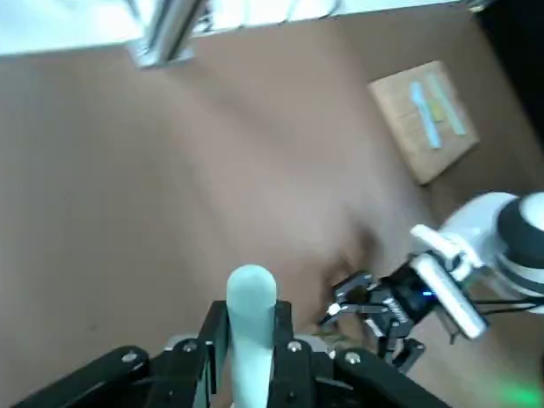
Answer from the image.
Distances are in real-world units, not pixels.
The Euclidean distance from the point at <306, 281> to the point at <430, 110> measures 0.555 meters.
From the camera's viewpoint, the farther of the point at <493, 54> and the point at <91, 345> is the point at <493, 54>.
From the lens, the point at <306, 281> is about 0.499 meters away.
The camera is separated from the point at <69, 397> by 0.085 meters.
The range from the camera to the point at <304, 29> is 0.660 meters.
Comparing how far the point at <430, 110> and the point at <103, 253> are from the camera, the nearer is the point at <103, 253>.
